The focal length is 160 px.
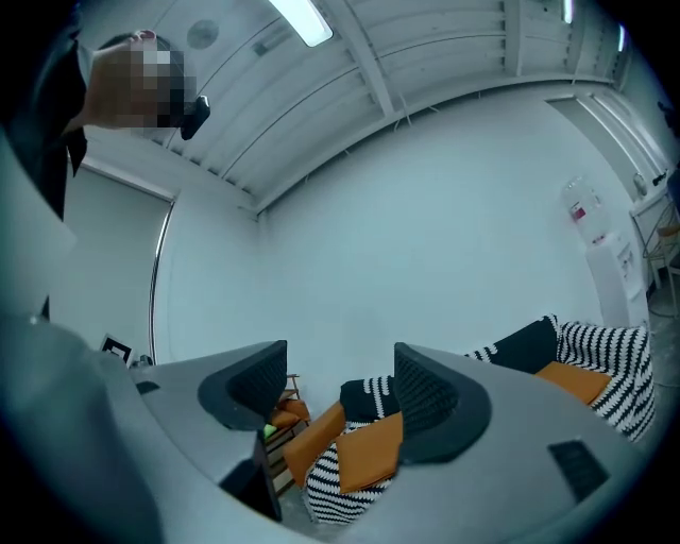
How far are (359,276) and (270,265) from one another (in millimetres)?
1073

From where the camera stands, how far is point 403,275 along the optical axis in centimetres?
106.3

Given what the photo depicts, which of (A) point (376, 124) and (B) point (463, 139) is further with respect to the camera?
(A) point (376, 124)

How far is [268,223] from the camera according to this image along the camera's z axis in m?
1.926

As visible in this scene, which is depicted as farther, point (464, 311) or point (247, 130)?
point (247, 130)

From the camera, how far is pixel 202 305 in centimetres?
104.3

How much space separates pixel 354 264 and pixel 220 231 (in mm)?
1388

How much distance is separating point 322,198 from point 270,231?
78.8 centimetres

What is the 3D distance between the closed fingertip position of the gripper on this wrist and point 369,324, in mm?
1068

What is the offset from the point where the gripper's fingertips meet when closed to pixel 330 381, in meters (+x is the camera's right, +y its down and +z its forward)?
(-0.072, 0.848, 1.009)

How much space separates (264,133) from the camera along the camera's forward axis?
3.978 ft

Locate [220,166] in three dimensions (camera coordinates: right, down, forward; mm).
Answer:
(-1323, -1120, 1343)

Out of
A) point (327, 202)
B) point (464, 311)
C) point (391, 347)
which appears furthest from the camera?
point (327, 202)

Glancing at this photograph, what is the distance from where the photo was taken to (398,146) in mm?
1303

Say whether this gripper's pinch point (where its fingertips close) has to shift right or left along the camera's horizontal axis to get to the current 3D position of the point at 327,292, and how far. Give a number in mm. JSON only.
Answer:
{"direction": "left", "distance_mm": 101}

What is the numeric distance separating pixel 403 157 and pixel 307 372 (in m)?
2.096

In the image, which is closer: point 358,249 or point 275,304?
point 358,249

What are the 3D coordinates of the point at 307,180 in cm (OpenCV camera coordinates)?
(-39.7, -104.9, 175.4)

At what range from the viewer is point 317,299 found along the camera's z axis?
134.1 cm

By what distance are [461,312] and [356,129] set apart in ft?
6.088

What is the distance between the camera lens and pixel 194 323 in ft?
3.088

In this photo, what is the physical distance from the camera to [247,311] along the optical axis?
1381mm

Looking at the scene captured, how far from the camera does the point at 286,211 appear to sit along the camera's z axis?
181.8cm

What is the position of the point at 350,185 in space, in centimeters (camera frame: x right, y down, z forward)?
(8.9, -80.7, 146.4)

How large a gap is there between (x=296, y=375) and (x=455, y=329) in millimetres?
1175

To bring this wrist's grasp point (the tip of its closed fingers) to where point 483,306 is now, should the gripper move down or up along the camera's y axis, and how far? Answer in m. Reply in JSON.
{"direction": "down", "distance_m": 0.183}

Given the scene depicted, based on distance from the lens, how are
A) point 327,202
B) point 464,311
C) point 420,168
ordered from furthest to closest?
1. point 327,202
2. point 420,168
3. point 464,311
